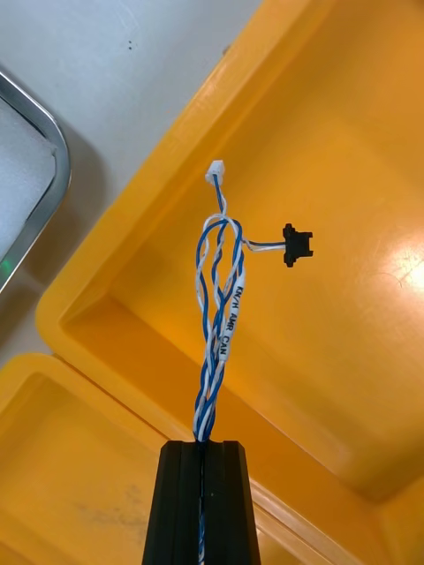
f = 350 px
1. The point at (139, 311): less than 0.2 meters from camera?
No.
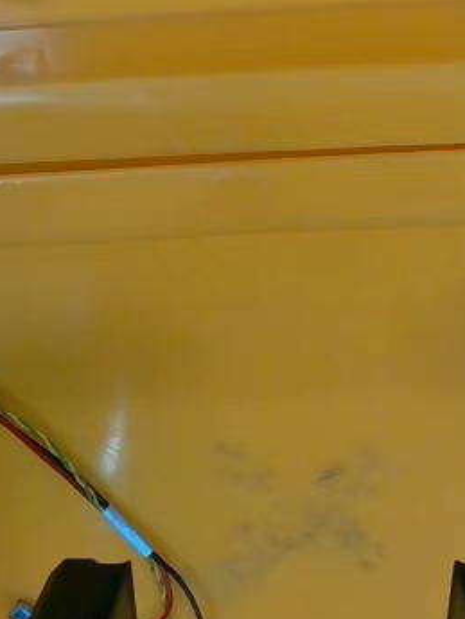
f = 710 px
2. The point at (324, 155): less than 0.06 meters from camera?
No.
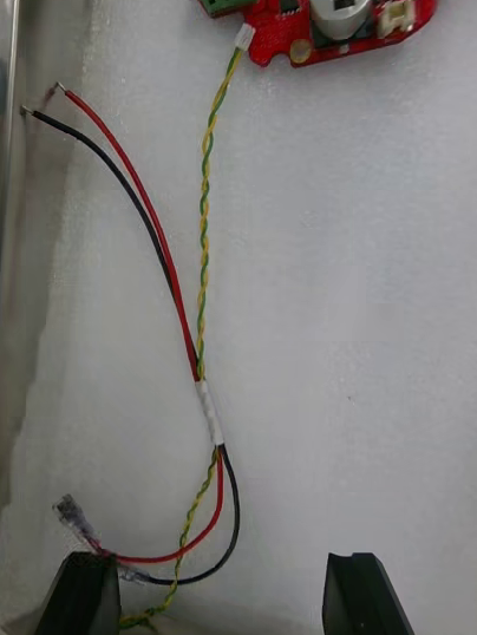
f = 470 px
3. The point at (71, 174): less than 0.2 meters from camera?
Yes.
